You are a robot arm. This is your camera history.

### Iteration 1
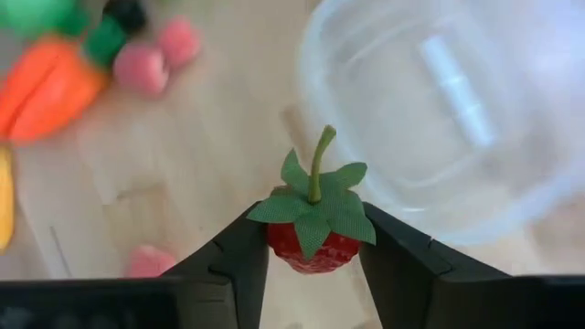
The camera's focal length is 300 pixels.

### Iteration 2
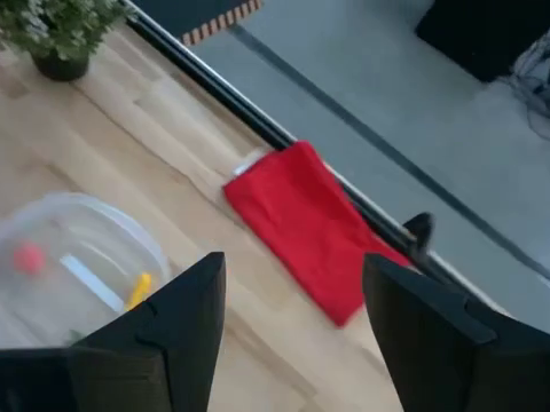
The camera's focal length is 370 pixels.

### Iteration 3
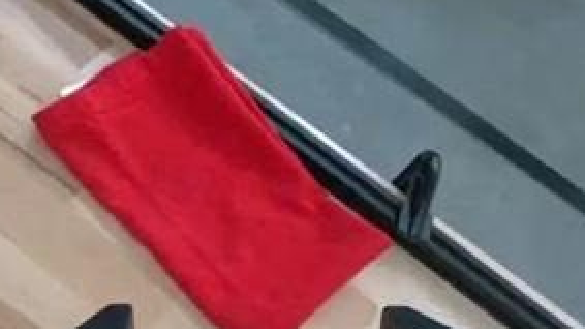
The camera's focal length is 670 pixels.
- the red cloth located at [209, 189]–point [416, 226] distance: 14.6 centimetres
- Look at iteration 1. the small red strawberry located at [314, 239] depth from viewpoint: 8.2 centimetres
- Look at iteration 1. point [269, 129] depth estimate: 20.8 centimetres
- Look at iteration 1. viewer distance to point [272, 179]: 20.5 centimetres
